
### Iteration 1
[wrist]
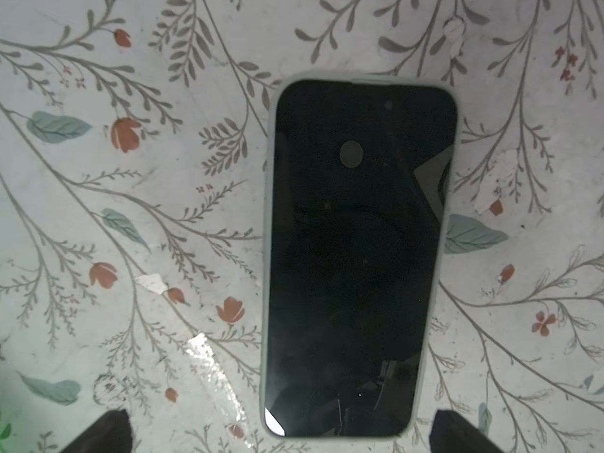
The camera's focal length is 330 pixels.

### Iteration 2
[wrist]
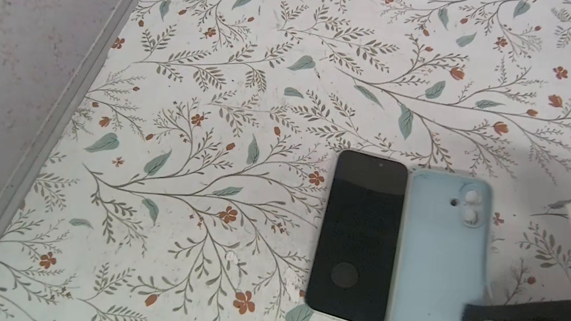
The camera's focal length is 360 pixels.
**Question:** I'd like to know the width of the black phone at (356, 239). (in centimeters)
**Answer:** 7

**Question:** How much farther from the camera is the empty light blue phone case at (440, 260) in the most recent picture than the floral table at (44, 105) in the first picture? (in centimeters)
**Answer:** 19

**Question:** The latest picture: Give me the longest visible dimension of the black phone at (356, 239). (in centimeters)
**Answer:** 14

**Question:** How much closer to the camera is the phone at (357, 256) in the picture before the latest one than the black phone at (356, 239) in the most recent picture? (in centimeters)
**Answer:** 18

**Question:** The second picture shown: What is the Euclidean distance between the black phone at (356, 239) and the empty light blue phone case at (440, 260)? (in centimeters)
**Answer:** 7

